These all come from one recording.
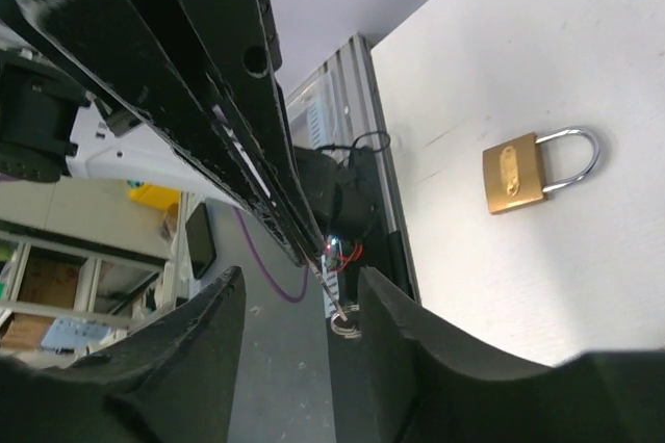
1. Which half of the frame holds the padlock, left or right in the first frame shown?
Right.
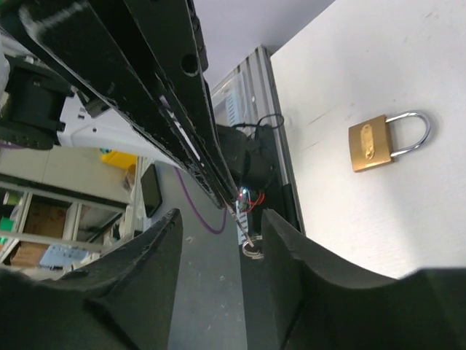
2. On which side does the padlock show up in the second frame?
Right.
